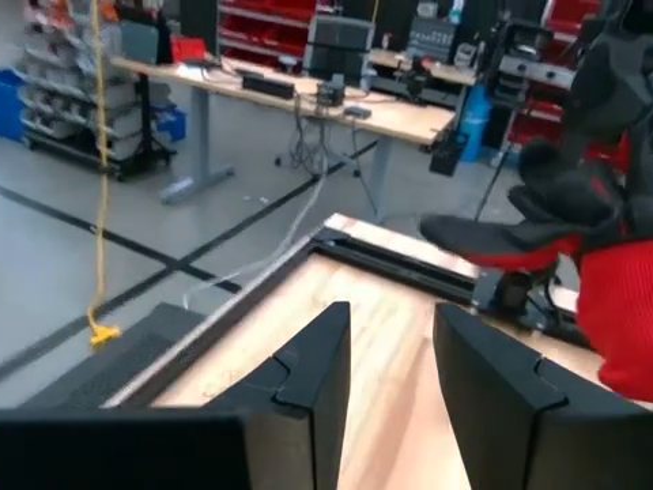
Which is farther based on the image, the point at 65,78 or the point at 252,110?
the point at 252,110

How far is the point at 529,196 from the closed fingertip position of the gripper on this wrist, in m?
0.196

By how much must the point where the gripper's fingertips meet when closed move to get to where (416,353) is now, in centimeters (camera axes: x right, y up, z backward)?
(11.7, -13.9, -53.1)

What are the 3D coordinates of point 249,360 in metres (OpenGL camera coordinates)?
(-0.101, -0.153, -0.592)

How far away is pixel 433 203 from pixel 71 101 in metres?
2.574

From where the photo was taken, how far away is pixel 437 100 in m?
4.369

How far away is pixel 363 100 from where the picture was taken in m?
2.475

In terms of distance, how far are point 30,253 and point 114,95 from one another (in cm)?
111.6

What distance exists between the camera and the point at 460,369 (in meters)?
0.084

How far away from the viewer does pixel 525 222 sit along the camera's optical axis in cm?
26.1

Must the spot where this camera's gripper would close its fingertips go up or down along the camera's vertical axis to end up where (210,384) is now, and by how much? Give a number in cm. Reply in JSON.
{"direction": "down", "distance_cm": 15.2}

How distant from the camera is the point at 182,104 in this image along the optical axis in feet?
12.628

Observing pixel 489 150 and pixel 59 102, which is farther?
pixel 489 150

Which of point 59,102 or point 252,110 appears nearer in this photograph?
point 59,102

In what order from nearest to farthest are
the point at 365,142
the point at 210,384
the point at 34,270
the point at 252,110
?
the point at 210,384
the point at 34,270
the point at 365,142
the point at 252,110

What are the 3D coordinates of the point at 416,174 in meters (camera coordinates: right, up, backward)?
(0.793, 0.609, -3.797)

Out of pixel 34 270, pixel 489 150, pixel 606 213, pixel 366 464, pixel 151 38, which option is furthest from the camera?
pixel 489 150

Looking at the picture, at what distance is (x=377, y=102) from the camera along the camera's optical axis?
2460mm

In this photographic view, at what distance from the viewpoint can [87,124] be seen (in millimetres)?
2929

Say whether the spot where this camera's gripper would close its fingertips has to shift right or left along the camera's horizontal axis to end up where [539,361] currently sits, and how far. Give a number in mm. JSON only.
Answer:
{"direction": "right", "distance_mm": 18}

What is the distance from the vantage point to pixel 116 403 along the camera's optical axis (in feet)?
1.628

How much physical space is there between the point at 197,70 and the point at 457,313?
268.5 centimetres

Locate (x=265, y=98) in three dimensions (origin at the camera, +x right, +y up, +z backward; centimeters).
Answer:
(-29.7, 72.9, -222.5)

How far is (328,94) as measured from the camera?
2195 mm

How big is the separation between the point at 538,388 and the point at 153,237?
260.1 centimetres

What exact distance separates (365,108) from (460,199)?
5.026 ft

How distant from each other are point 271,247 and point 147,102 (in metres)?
1.356
